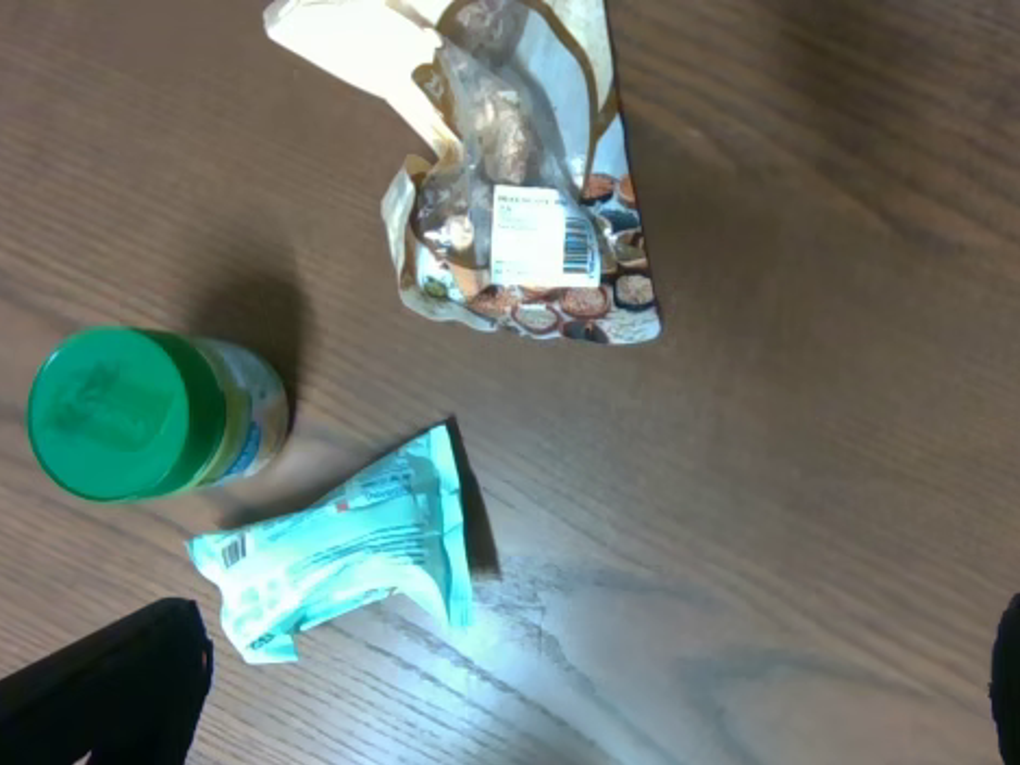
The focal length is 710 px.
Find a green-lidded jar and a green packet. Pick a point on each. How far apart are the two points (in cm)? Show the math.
Green-lidded jar: pixel (157, 416), depth ≈ 25.5 cm
Green packet: pixel (370, 544), depth ≈ 28.6 cm
Offset across the image ≈ 8.8 cm
Depth offset = 28.6 - 25.5 = 3.1 cm
Distance = √(offset across the image² + depth offset²) = √(8.8² + 3.1²) = 9.3 cm
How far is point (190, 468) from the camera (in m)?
0.263
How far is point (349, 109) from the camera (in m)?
0.338
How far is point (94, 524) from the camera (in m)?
0.346
